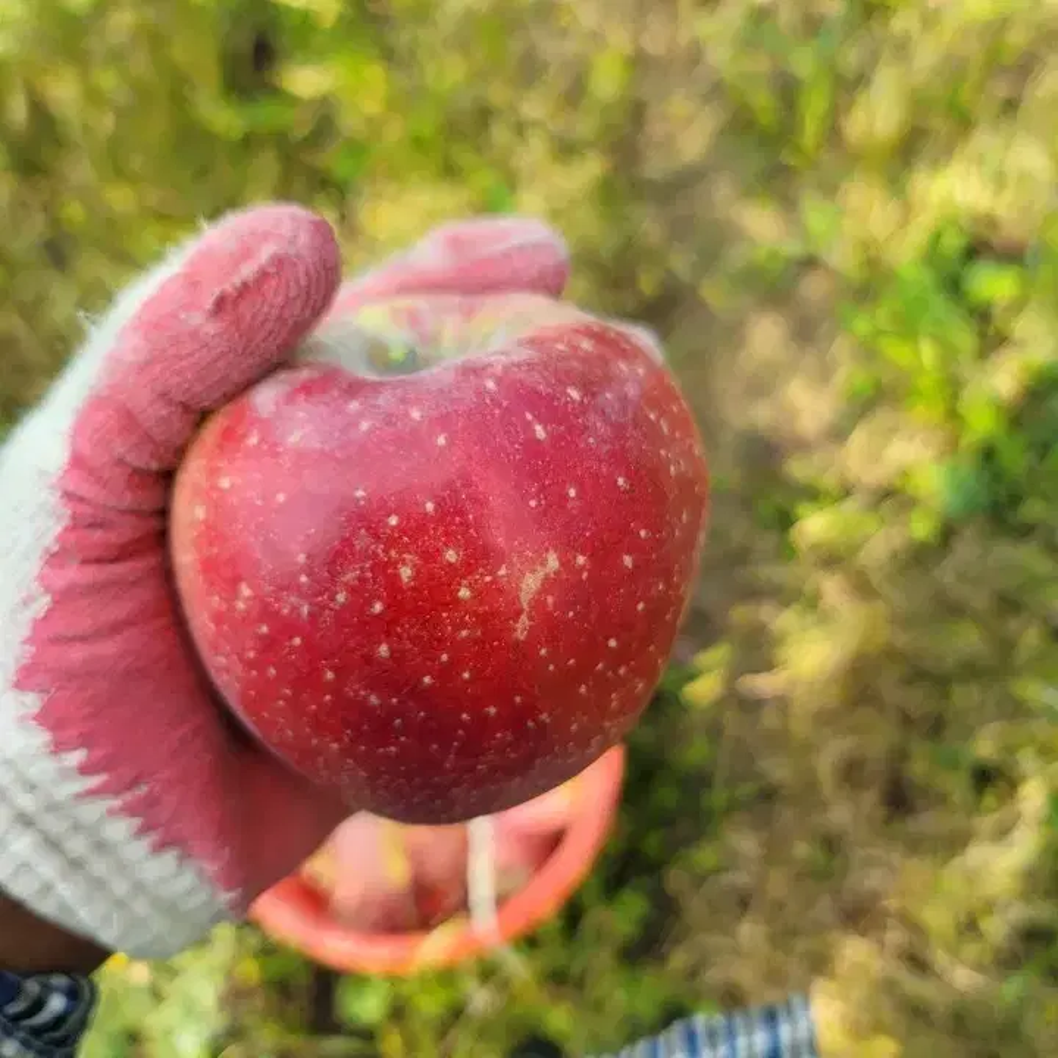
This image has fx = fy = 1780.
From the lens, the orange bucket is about 1.4 m away.
